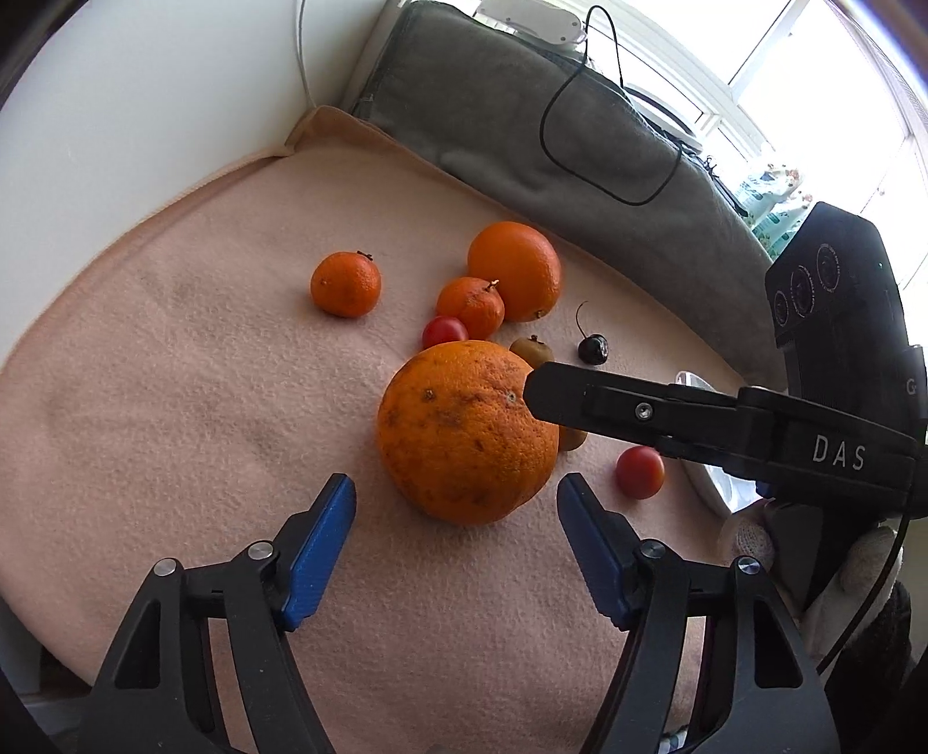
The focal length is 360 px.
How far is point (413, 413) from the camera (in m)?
0.12
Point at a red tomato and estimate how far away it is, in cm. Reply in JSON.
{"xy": [638, 471], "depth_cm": 18.7}
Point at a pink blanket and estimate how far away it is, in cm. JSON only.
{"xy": [174, 377], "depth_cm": 11.5}
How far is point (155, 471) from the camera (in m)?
0.09
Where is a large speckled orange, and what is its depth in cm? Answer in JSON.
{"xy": [467, 432], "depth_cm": 11.3}
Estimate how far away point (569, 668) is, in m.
0.12
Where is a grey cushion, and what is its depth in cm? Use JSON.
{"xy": [551, 134], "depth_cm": 28.8}
